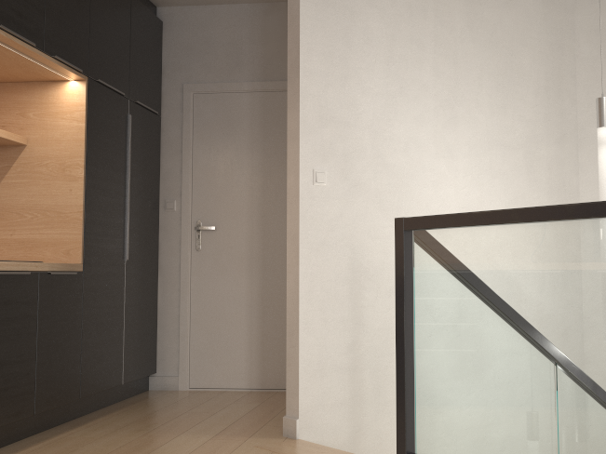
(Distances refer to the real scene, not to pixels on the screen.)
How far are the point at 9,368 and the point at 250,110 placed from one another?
2584 millimetres

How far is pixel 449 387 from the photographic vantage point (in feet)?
9.67

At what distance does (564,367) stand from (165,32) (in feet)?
13.9

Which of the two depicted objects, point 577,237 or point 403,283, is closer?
point 577,237

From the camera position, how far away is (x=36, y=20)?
4121mm

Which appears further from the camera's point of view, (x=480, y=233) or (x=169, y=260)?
(x=169, y=260)

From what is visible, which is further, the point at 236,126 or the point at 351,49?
the point at 236,126

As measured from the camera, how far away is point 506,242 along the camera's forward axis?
9.01 feet

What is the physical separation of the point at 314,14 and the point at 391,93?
24.3 inches

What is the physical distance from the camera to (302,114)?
13.4 feet

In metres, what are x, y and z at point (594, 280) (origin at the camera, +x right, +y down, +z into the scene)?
(0.88, 0.16, 2.46)

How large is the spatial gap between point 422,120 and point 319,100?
0.71 metres

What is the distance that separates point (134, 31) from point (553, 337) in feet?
12.3

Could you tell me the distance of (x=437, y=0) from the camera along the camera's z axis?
4681 mm

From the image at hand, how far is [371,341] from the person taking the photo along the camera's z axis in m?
4.28

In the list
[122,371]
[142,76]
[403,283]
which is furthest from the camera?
[142,76]

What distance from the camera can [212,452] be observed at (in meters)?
3.73

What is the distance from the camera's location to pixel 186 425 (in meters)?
4.41

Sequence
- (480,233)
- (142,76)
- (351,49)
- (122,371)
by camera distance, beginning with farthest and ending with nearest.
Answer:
(142,76) → (122,371) → (351,49) → (480,233)

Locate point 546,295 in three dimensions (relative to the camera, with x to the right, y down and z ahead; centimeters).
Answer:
(78, 22, 260)

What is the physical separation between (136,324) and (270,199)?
3.98 feet

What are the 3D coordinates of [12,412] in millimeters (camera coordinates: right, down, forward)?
(-1327, 849, 3910)

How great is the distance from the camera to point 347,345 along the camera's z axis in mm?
4185
